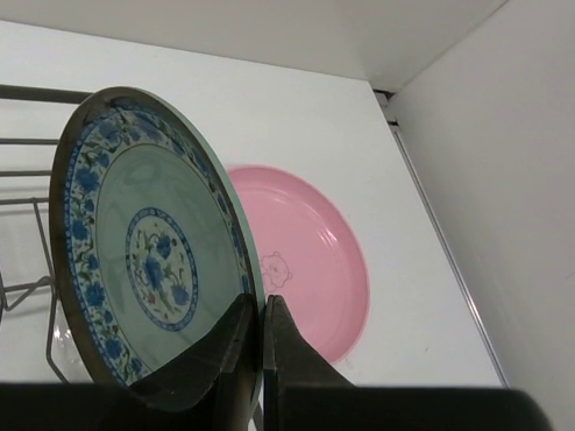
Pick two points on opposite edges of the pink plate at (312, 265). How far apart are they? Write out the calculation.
Actual span ≈ 19.2 cm
Edges: (282, 171), (340, 358)
Apparent span = √((340 - 282)² + (358 - 171)²) = 196 px
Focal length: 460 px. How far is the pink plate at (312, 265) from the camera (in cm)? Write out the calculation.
Distance = focal length × actual span / apparent span = 460 × 19.2 / 196 = 45.1 cm
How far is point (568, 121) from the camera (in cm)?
54.9
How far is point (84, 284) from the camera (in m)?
0.198
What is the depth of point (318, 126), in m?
0.564
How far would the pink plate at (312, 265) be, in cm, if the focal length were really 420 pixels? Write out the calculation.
Distance = focal length × actual span / apparent span = 420 × 19.2 / 196 = 41.1 cm
